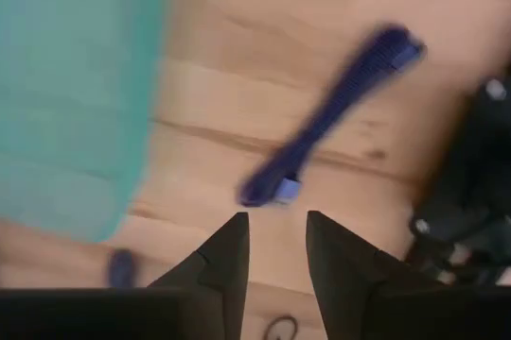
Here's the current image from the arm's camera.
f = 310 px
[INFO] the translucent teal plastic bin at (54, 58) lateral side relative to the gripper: left
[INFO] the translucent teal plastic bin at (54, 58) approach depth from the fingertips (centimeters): 13.8
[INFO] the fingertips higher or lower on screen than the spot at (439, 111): lower
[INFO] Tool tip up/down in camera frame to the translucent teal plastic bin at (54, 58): up
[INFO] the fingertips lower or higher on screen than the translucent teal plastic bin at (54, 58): lower
